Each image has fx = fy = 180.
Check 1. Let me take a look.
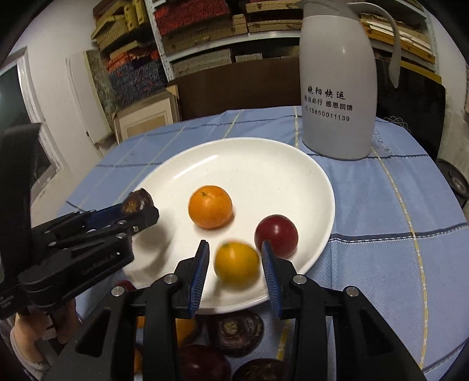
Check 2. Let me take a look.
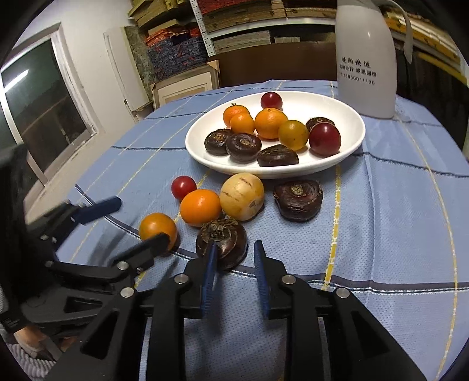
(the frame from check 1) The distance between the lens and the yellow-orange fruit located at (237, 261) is 12.3 cm.
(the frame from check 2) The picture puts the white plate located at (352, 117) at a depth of 20.2 cm.
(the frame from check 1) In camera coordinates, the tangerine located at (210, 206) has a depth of 17.7 cm.
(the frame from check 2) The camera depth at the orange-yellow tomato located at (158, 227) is 14.6 cm.
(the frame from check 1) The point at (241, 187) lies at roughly 24.2 cm from the camera.
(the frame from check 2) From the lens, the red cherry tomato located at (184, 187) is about 18.8 cm away.
